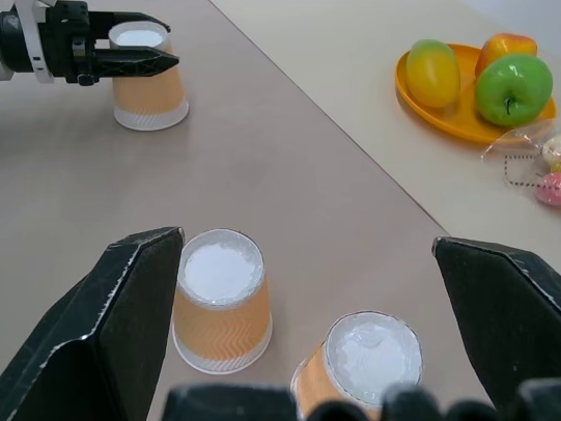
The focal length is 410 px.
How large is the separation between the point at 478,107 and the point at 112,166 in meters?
0.404

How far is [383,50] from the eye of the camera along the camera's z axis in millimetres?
580

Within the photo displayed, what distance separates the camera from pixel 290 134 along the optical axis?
0.449 metres

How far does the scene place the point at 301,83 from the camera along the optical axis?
51.2 centimetres

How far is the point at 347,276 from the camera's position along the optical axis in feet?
1.110

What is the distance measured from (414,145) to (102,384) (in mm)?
441

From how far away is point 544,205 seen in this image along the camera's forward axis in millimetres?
412

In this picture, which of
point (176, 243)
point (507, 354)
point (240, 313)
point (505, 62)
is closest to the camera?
point (507, 354)

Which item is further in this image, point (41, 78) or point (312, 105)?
point (312, 105)

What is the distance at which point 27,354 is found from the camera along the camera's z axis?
0.183 feet

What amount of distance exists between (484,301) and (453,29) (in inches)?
26.53

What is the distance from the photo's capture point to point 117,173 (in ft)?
1.271

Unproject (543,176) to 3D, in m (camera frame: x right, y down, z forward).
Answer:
(0.269, -0.034, 0.418)

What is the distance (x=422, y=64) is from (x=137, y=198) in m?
0.347

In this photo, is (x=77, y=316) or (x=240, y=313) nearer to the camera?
(x=77, y=316)

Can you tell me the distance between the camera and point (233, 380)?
275 millimetres

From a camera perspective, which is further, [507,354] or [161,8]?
[161,8]

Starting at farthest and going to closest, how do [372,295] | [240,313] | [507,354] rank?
1. [372,295]
2. [240,313]
3. [507,354]

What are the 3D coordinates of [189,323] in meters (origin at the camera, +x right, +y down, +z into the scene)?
(-0.054, 0.066, 0.242)

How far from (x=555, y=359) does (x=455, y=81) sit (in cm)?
47.1

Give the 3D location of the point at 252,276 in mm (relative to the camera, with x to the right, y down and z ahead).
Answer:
(-16, 37, 235)

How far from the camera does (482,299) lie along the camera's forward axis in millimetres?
82
